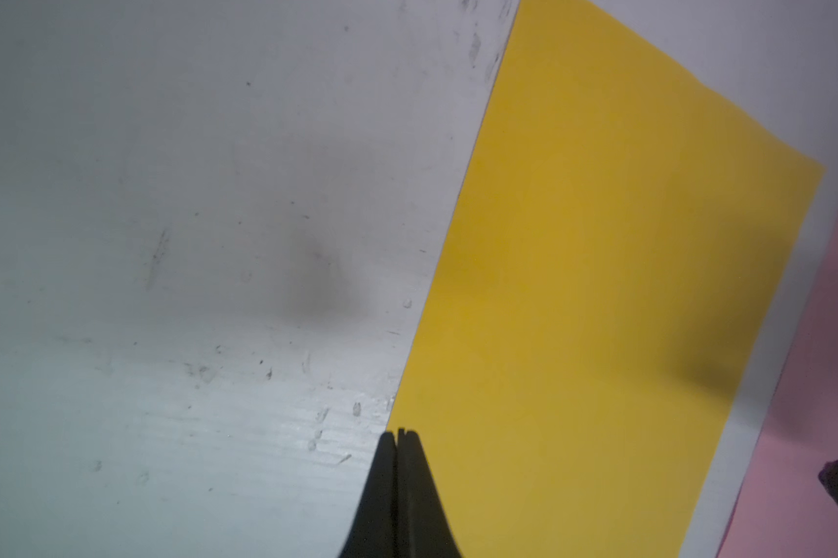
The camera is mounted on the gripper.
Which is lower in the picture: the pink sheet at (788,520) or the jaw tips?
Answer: the pink sheet at (788,520)
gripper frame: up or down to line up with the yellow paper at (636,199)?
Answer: up
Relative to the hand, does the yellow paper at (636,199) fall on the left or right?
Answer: right
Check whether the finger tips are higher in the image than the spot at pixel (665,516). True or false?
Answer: true
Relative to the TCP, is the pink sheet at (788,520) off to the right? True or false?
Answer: true
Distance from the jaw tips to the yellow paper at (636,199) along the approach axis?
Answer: ~9.1 cm
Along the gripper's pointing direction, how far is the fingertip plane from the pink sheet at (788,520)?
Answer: ~6.7 cm
